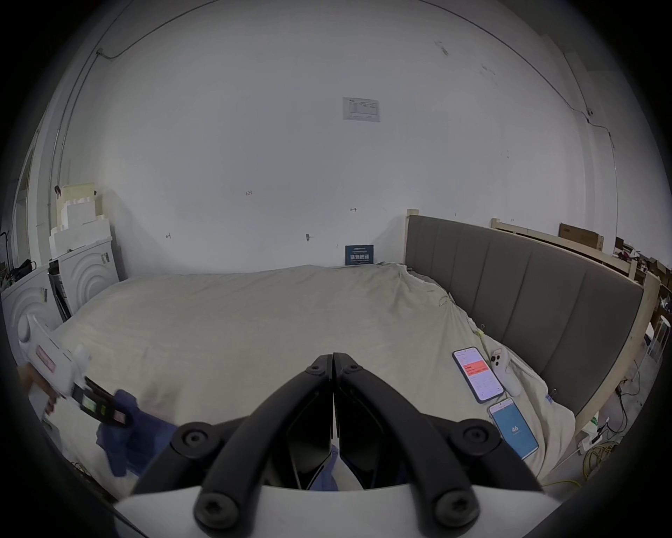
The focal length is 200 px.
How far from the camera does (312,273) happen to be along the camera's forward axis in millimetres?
1055

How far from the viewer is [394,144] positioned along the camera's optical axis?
1.03m

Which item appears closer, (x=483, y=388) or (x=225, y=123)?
(x=483, y=388)

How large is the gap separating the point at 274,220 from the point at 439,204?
1063mm

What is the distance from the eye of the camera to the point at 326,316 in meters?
0.64

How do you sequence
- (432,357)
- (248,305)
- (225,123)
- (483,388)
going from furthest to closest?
(225,123), (248,305), (432,357), (483,388)

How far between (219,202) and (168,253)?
0.55 meters

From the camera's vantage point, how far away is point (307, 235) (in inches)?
45.33

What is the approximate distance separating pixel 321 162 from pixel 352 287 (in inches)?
28.61

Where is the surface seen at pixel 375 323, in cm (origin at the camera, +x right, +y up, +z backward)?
(11.9, -16.7, -59.0)

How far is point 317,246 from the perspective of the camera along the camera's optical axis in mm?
1176

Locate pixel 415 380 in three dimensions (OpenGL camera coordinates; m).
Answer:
(0.176, -0.247, -0.378)

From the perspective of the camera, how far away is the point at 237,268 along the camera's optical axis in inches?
45.62

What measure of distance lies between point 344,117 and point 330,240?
2.491ft

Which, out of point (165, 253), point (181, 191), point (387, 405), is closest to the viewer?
point (387, 405)

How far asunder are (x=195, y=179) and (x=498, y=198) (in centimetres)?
220.2

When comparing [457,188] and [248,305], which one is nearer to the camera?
[248,305]

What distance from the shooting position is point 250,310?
67.0 cm

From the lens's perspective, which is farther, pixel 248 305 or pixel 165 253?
pixel 165 253

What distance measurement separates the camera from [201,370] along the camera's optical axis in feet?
1.26

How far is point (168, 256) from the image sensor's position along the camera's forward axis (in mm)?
1069

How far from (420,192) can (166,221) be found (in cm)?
170.7

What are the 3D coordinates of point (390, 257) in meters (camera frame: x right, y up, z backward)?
(0.348, 0.077, -1.248)
